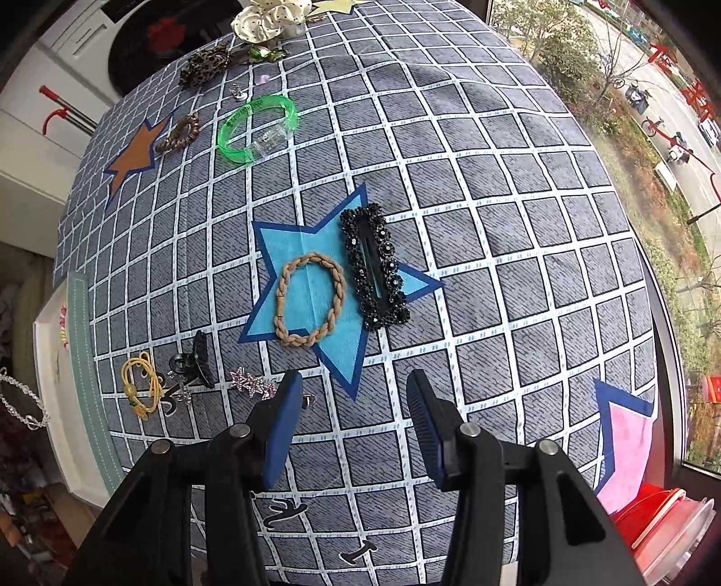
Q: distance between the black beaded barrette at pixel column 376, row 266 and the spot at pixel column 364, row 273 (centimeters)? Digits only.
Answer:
0.9
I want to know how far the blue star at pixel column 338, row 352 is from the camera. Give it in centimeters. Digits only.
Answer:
17.3
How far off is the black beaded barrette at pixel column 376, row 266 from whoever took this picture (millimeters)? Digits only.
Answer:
171
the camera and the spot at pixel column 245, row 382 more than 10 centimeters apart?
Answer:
Yes.
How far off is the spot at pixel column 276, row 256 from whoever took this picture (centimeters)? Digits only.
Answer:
18.8
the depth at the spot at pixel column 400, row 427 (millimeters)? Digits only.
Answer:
161
